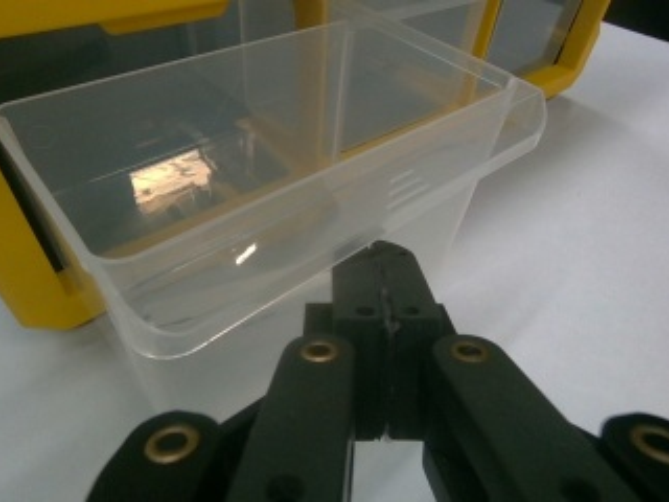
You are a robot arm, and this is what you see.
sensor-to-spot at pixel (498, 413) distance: 5.9 cm
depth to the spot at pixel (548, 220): 24.8 cm
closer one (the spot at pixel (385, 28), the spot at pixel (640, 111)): the spot at pixel (385, 28)
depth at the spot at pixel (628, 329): 20.0 cm
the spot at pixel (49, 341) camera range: 16.9 cm
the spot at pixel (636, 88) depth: 38.2 cm
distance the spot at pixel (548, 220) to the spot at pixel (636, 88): 22.5 cm
